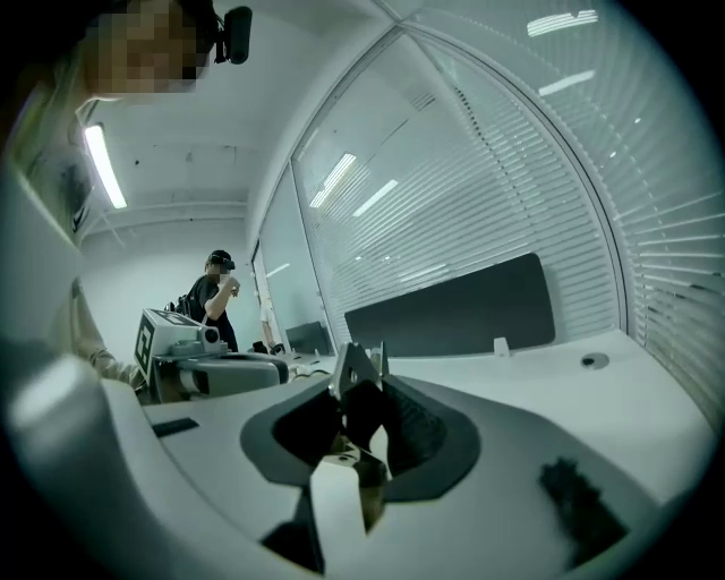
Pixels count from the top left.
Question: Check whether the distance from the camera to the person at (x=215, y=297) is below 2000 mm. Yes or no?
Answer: yes

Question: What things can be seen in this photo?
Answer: People, a gripper, a desk, a dark panel, window blinds, ceiling lights, a device with a black-and-white marker

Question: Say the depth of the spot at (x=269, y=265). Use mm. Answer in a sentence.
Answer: The spot at (x=269, y=265) sits about 1657 mm away.

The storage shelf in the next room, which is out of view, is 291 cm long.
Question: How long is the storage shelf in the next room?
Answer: The storage shelf in the next room is 291 cm long.

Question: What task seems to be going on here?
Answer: Someone seems to be using or testing a hand-held gripper at a desk, though the exact task isn't clear.

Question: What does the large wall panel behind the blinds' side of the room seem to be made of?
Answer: It seems to be made of glass, set in a thin frame.

